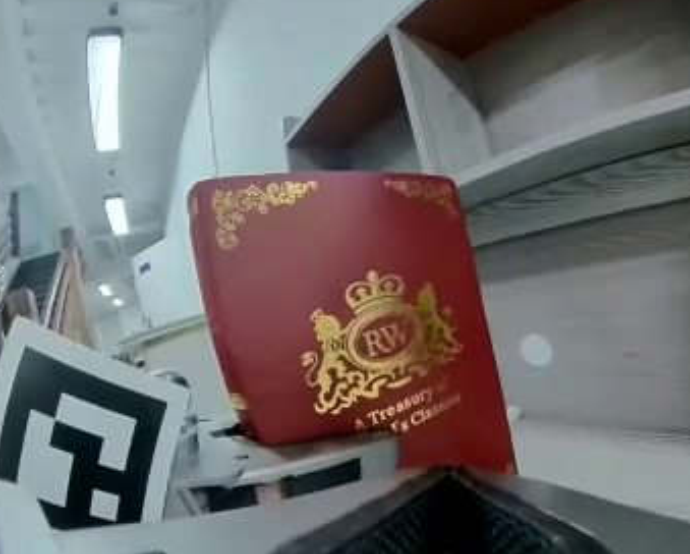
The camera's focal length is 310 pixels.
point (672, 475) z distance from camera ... 15cm
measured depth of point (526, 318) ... 37cm
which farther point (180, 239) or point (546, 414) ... point (180, 239)
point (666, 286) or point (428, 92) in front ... point (666, 286)
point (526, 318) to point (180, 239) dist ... 186cm
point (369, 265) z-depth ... 18cm
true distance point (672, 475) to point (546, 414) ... 20cm
